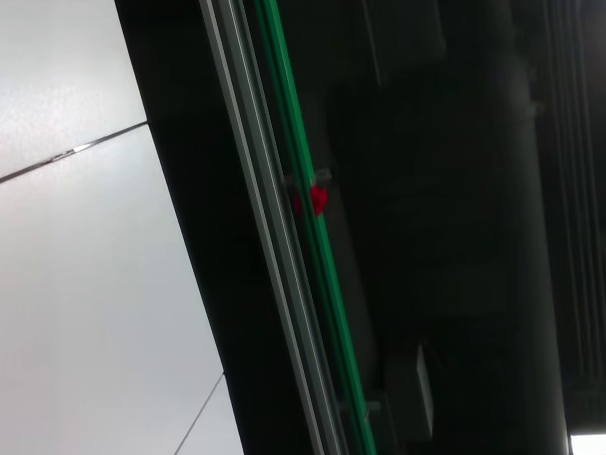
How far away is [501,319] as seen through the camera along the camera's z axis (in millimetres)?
2532

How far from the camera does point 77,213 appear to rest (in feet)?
2.104

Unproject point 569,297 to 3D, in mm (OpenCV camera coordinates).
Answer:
(1057, 279, 2462)

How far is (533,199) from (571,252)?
265mm

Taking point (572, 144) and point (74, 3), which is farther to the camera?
point (572, 144)

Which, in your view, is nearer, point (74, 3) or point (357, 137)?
point (74, 3)

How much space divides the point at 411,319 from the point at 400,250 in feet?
1.039

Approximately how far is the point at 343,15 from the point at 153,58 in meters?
0.712

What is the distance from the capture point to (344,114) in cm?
236.9

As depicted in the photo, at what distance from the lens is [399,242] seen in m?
2.507

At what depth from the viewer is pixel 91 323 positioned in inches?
24.79

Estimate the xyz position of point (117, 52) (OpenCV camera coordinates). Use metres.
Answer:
(-0.235, -0.222, 0.774)

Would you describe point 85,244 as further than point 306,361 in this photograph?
No

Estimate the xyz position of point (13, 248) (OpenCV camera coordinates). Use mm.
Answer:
(-260, 19, 547)

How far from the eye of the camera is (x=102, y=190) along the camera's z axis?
689mm

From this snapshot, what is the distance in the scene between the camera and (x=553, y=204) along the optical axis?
236.0cm

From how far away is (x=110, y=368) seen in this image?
64.7 cm

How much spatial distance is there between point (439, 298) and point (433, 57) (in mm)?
972

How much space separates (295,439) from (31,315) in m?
2.044

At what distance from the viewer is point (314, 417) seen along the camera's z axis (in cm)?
222.4

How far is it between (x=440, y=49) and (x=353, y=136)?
17.51 inches
